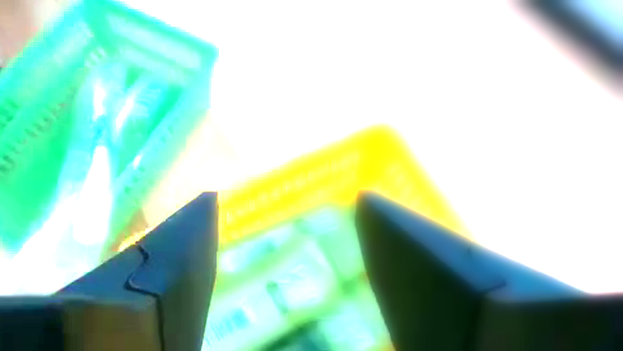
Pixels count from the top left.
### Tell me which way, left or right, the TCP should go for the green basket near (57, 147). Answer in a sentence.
The answer is left.

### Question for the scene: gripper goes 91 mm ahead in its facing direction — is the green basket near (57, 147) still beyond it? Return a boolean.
True

